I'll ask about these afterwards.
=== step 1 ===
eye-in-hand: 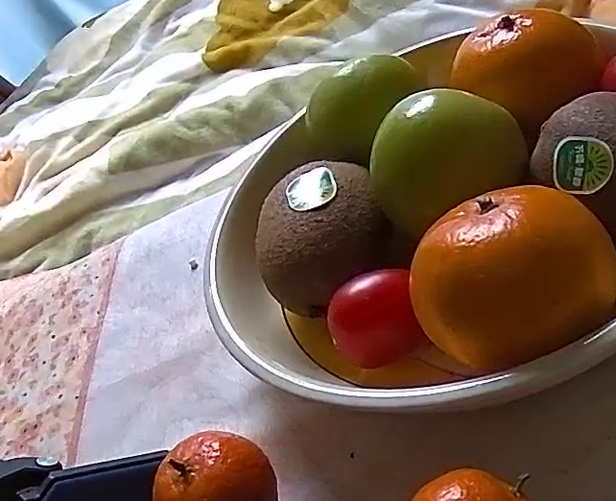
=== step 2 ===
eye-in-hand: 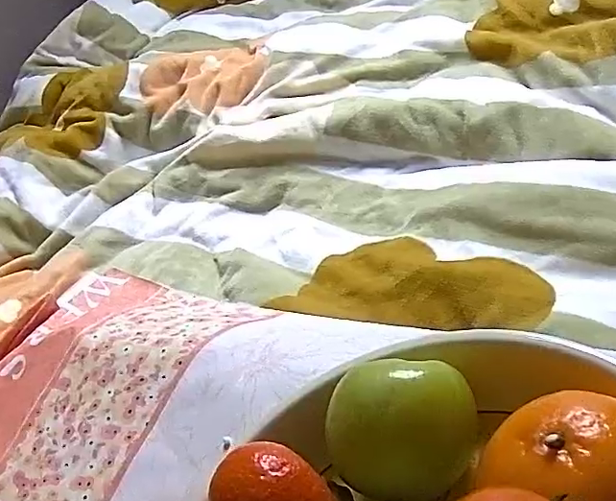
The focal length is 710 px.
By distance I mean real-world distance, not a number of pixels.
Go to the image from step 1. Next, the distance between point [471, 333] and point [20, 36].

1.697 m

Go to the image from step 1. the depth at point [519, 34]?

0.256 m

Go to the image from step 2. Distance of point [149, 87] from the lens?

1.163 m

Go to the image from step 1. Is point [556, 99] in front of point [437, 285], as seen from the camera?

no

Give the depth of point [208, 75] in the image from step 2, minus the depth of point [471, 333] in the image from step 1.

0.936 m

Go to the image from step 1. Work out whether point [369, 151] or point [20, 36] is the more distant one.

point [20, 36]

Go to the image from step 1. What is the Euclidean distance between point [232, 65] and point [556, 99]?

0.760 m

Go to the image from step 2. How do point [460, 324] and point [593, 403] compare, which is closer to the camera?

point [593, 403]

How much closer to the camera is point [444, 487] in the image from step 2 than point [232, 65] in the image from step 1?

0.726 m

